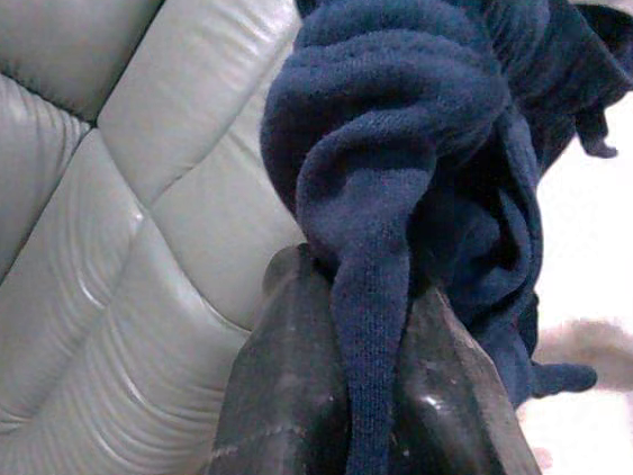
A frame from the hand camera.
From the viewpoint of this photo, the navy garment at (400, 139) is 6.6 cm away.
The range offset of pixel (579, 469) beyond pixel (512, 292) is 54.3 cm.
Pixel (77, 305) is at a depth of 68.2 cm.
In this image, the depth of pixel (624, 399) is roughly 65.4 cm.
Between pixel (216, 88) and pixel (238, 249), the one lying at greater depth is pixel (216, 88).
